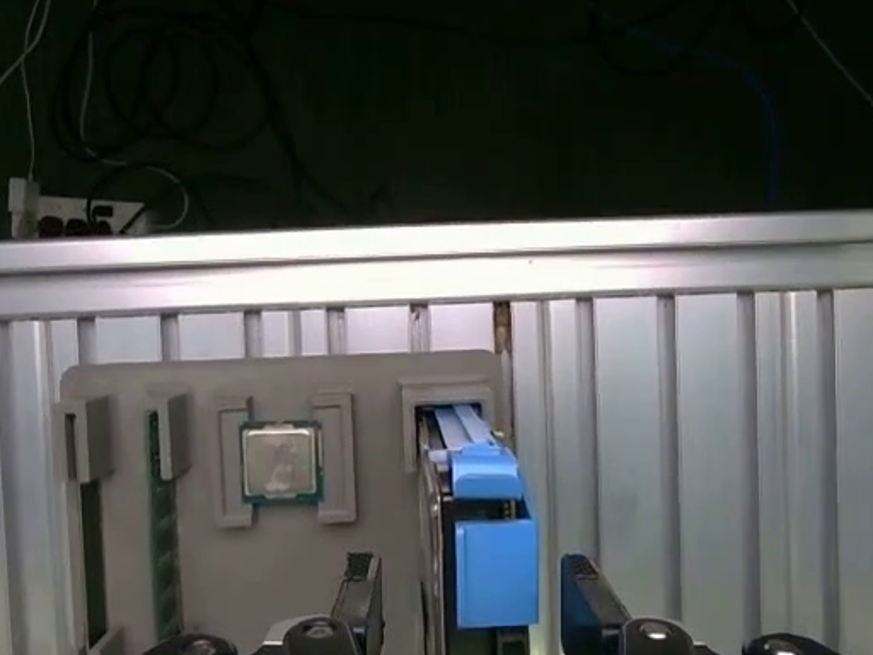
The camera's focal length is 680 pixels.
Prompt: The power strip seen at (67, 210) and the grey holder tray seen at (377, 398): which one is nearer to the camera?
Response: the grey holder tray

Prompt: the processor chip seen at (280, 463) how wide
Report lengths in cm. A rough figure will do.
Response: 4 cm wide.

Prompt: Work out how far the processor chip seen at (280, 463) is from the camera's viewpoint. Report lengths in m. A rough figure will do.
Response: 0.30 m or so.

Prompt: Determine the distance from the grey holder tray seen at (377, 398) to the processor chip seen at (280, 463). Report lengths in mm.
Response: I'd say 52 mm.

